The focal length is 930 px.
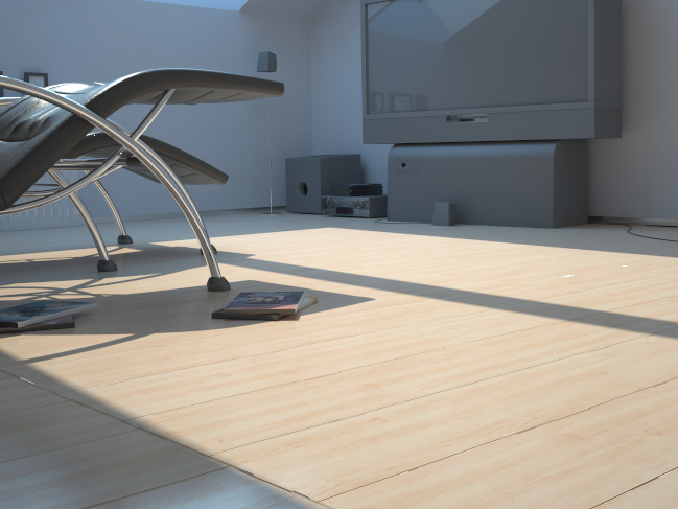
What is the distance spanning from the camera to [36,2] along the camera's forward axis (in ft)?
19.0

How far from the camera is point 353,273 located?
11.0ft

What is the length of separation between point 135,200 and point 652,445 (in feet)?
17.6

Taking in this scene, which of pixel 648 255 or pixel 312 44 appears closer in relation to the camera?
pixel 648 255

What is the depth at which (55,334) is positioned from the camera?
2.31 meters

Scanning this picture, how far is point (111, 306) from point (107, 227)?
3231 millimetres

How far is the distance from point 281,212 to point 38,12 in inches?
88.2

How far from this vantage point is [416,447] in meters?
1.37

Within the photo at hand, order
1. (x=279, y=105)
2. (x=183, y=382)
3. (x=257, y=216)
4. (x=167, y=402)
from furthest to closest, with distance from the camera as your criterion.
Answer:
(x=279, y=105), (x=257, y=216), (x=183, y=382), (x=167, y=402)

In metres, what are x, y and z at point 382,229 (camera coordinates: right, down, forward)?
(0.25, -0.14, 5.27)

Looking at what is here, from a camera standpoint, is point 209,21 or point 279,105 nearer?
point 209,21

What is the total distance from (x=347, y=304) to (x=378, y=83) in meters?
3.52

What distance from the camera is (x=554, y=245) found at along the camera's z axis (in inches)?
166

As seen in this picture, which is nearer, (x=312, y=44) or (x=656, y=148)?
(x=656, y=148)

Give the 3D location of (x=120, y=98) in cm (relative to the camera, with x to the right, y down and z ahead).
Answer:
(-65, -47, 277)

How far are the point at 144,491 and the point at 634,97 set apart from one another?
179 inches

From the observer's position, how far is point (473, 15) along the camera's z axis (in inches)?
212

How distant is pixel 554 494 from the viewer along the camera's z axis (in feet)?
3.86

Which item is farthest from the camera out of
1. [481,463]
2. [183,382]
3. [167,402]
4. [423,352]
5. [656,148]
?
[656,148]

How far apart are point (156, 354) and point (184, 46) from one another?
15.8 feet

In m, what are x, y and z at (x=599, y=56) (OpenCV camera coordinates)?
(1.40, -1.06, 4.91)

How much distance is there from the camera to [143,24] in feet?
20.6

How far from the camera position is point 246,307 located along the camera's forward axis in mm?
2482
